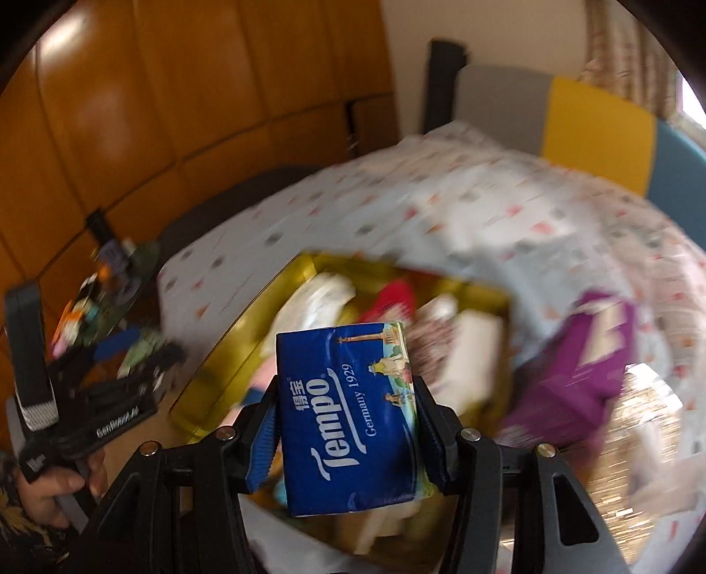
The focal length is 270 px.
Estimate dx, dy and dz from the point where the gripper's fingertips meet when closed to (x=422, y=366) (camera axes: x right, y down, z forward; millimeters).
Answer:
(59, 10, 79)

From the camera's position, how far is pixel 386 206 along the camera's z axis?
0.482 metres

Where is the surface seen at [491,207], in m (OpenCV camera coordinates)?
(0.258, -0.181, 0.413)

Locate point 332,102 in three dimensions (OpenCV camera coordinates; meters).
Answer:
(-0.064, -0.916, 0.954)

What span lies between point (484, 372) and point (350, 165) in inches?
27.41

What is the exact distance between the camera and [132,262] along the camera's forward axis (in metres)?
0.586

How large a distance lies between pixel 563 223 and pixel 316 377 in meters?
0.544

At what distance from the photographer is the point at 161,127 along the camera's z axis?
58.9cm

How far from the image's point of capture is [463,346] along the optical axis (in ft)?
0.828

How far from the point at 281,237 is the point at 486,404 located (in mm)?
438

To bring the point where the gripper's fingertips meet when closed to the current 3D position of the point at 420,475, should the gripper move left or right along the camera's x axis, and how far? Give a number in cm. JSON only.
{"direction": "right", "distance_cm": 2.4}

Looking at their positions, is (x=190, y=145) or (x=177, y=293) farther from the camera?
(x=190, y=145)

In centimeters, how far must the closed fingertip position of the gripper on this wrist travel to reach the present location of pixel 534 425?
15.0

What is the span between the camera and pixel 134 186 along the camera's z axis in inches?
24.77

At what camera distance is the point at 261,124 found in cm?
82.9

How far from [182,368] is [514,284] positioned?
1.534 feet

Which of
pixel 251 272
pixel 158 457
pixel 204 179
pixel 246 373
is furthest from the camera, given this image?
pixel 204 179

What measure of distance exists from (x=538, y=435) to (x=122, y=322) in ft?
2.358

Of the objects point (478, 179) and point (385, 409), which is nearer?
point (385, 409)

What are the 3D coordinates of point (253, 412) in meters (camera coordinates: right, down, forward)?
(-0.033, 0.037, 0.086)

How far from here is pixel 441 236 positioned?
0.389 meters

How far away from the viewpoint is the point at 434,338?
229mm

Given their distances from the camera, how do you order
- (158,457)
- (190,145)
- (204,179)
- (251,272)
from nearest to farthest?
(158,457), (251,272), (190,145), (204,179)

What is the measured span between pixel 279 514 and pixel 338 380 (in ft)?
0.635

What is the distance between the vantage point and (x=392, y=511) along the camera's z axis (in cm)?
15.2

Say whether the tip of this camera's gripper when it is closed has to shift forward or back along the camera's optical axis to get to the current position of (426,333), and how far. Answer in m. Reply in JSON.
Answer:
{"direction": "forward", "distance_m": 0.105}

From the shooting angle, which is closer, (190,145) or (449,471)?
(449,471)
